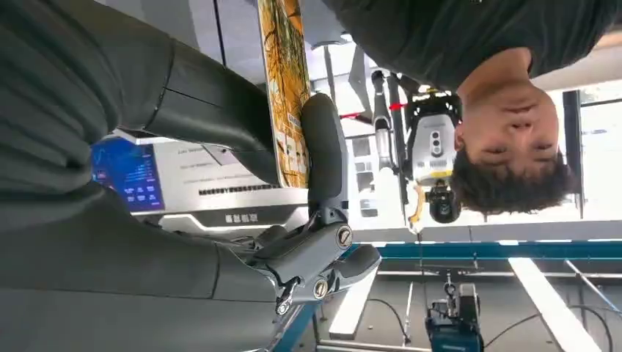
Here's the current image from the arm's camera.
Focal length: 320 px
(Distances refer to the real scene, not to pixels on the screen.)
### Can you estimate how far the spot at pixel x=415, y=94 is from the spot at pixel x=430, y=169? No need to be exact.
Around 44 cm

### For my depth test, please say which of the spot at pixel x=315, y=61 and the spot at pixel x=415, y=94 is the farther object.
The spot at pixel x=315, y=61

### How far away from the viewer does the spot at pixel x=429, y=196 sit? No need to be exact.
Around 182 cm

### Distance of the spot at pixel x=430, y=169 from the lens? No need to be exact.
Around 166 cm

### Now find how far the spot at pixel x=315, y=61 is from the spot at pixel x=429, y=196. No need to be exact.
Around 269 cm

